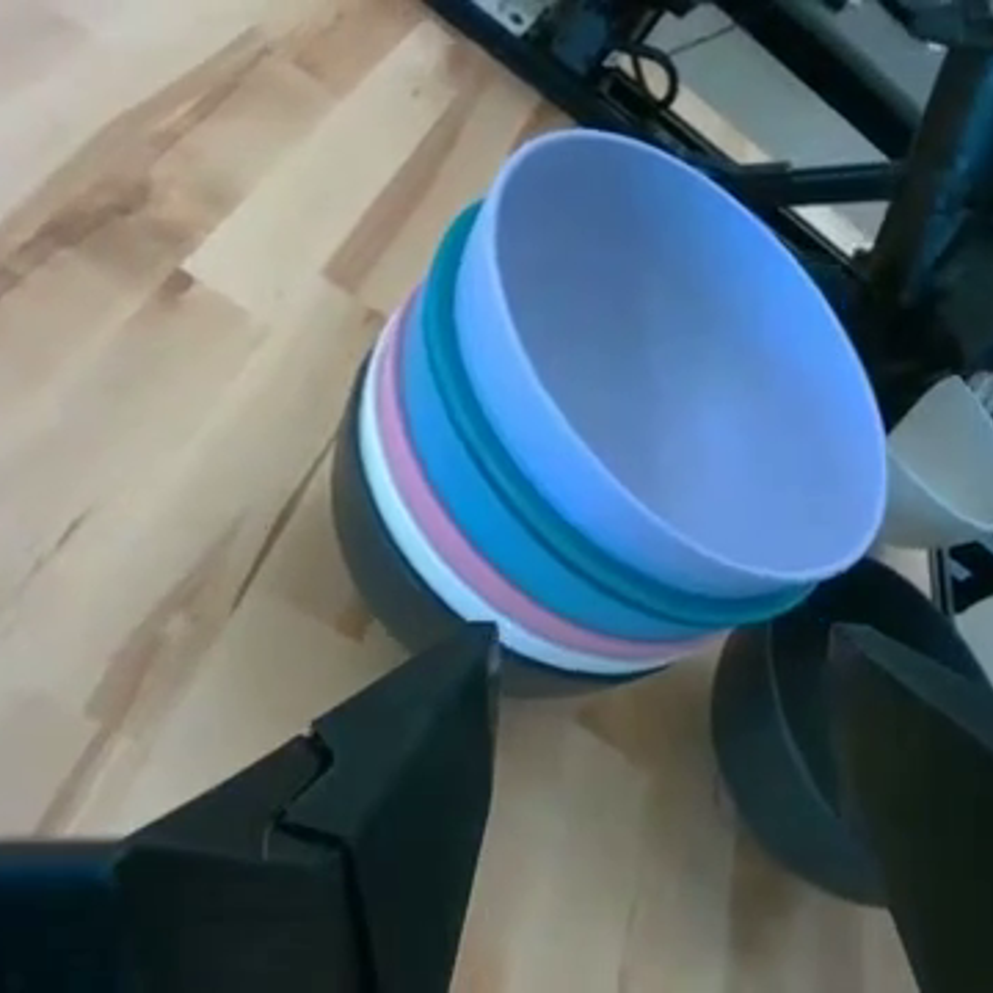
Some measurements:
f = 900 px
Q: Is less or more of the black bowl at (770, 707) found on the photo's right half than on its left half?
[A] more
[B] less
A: A
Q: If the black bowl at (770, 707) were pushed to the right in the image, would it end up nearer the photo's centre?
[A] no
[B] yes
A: A
